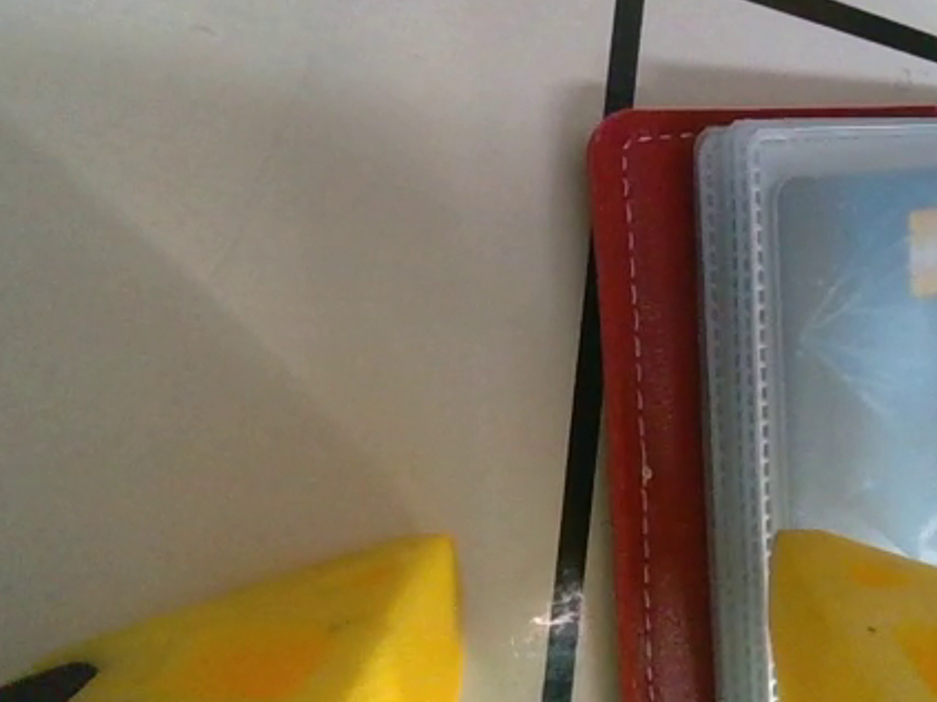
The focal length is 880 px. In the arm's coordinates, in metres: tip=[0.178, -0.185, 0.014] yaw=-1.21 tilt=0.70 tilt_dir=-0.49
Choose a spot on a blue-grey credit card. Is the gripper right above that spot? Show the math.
Blue-grey credit card: pixel (907, 269)
Going straight down, the gripper lands at: (568, 545)
Offset right in the picture ≈ 0.039 m
Offset up in the picture ≈ 0.032 m
Picture right, in the arm's axes = (cos(yaw), sin(yaw)) = (cos(-1.21), sin(-1.21)) = (0.353, -0.936)
Picture up, in the arm's axes = (-sin(yaw), cos(yaw)) = (0.936, 0.353)
Move = offset right · picture right + offset up · picture up = 0.039 · (0.353, -0.936) + 0.032 · (0.936, 0.353) = (0.044, -0.025) m
New position = tip + move = (0.178, -0.185) + (0.044, -0.025) = (0.222, -0.210) m
Distance to move = √(0.044² + (-0.025)²) = 0.051 m
Lined up (within 0.02 m)? 0.051 ≥ 0.02, so no
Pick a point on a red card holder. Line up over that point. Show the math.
Red card holder: pixel (641, 147)
Going straight down, the gripper lands at: (568, 545)
Offset right in the picture ≈ 0.008 m
Offset up in the picture ≈ 0.046 m
Picture right, in the arm's axes = (cos(yaw), sin(yaw)) = (cos(-1.21), sin(-1.21)) = (0.353, -0.936)
Picture up, in the arm's axes = (-sin(yaw), cos(yaw)) = (0.936, 0.353)
Move = offset right · picture right + offset up · picture up = 0.008 · (0.353, -0.936) + 0.046 · (0.936, 0.353) = (0.046, 0.009) m
New position = tip + move = (0.178, -0.185) + (0.046, 0.009) = (0.224, -0.176) m
Distance to move = √(0.046² + 0.009²) = 0.047 m
Lined up before moving (within 0.02 m)? 0.047 ≥ 0.02, so no
